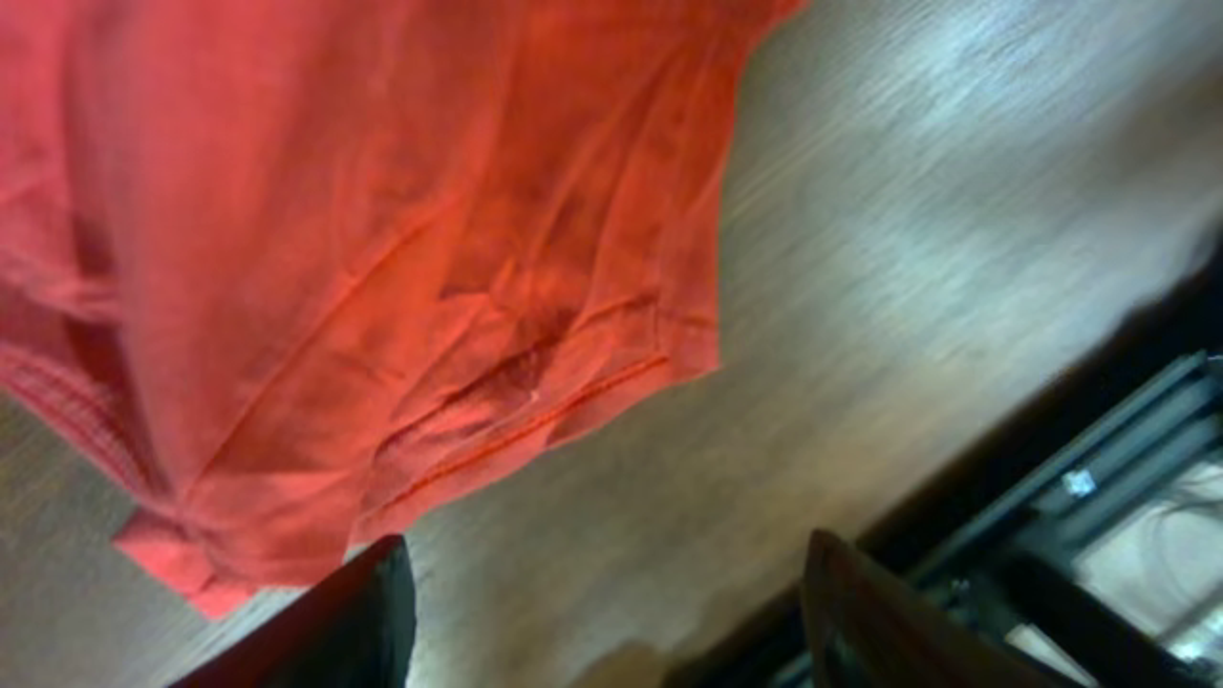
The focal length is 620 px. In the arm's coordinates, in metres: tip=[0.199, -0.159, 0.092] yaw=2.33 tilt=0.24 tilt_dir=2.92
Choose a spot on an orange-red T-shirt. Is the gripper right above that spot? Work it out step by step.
Orange-red T-shirt: at (358, 203)
Going straight down, the gripper lands at: (546, 352)
Offset right in the picture ≈ -0.046 m
Offset up in the picture ≈ 0.046 m
Picture right, in the arm's axes = (cos(yaw), sin(yaw)) = (cos(2.33), sin(2.33)) = (-0.688, 0.725)
Picture up, in the arm's axes = (-sin(yaw), cos(yaw)) = (-0.725, -0.688)
Move = offset right · picture right + offset up · picture up = -0.046 · (-0.688, 0.725) + 0.046 · (-0.725, -0.688) = (-0.002, -0.065) m
New position = tip + move = (0.199, -0.159) + (-0.002, -0.065) = (0.197, -0.224) m
Length of the move = √((-0.002)² + (-0.065)²) = 0.065 m
Lined up (within 0.02 m)? 0.065 ≥ 0.02, so no
